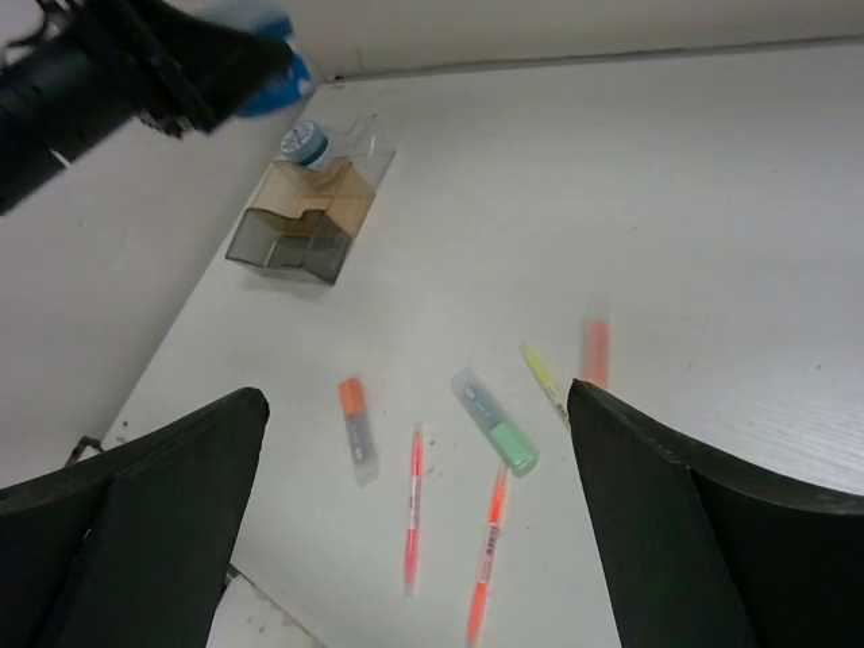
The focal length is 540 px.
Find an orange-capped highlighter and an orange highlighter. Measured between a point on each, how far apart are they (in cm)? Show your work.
Orange-capped highlighter: pixel (365, 458), depth ≈ 54.8 cm
Orange highlighter: pixel (478, 606), depth ≈ 43.2 cm
Offset across the image ≈ 14.2 cm
Depth offset = 54.8 - 43.2 = 11.6 cm
Straight-line distance = sqrt(offset across the image^2 + depth offset^2) = sqrt(14.2^2 + 11.6^2) = 18.3 cm
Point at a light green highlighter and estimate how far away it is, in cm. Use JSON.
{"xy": [508, 439], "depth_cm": 46.7}
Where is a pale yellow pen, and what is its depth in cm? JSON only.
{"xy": [544, 378], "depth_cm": 48.7}
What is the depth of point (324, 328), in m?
0.662
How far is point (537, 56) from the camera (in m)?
0.710
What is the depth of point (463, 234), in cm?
61.9
